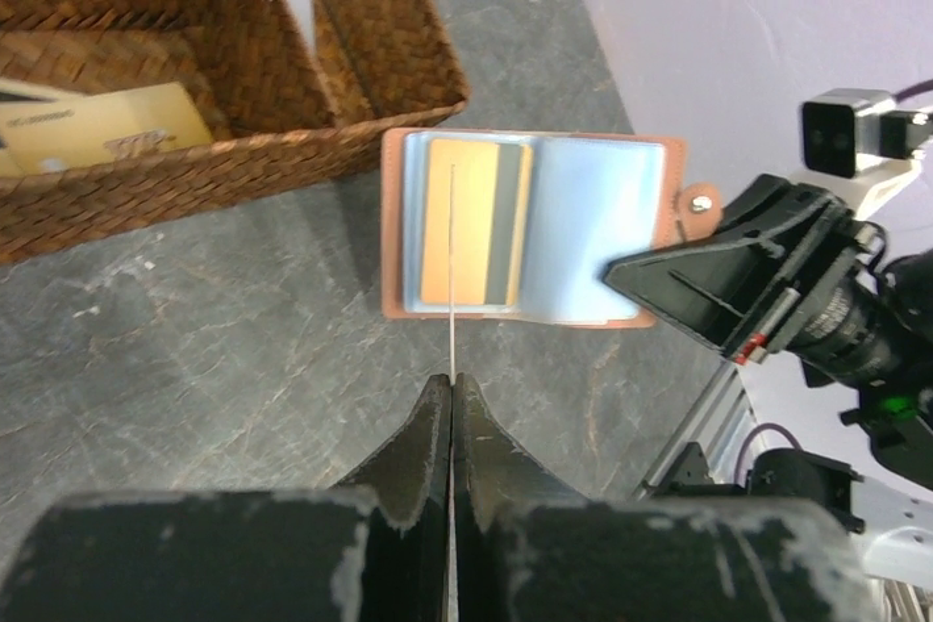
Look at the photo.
(1) To reach the brown woven divided basket seen at (298, 108) from the image centre, should the gripper move away from or towards the image's right edge?
[A] away from [B] towards
Solution: A
(2) Because of the brown woven divided basket seen at (298, 108), which side of the frame is the risky lane, left or right?
[A] left [B] right
Solution: A
